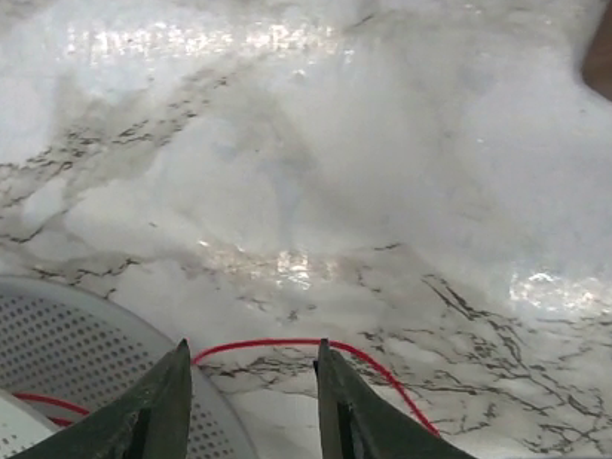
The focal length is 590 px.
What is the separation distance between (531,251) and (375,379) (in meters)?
0.068

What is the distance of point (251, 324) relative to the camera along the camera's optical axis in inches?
8.30

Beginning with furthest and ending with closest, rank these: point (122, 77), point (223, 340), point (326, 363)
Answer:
point (223, 340), point (122, 77), point (326, 363)

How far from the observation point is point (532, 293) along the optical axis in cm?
18.1

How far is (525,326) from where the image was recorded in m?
0.185

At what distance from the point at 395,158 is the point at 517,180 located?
3.6cm

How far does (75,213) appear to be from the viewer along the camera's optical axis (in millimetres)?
217

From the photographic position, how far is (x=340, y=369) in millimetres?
124

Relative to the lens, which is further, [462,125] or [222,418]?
[222,418]

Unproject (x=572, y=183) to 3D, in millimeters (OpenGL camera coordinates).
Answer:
(75, 13, -170)

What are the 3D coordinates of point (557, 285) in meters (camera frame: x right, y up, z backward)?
(0.076, -0.017, -0.179)

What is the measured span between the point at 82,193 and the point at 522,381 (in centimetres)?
16.7

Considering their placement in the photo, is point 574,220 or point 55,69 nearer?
point 574,220

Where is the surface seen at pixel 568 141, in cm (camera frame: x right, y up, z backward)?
(7.2, 2.4, -16.7)

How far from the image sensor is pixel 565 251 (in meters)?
0.175

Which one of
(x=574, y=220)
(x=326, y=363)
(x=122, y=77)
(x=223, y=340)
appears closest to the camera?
(x=326, y=363)

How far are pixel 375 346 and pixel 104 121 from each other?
0.121m

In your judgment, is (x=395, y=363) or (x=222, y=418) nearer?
(x=395, y=363)

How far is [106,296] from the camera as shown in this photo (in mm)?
225

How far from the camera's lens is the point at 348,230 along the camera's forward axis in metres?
0.191

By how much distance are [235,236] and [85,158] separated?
0.062m

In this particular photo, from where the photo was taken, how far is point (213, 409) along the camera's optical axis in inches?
8.92

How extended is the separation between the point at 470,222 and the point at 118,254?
12.6cm
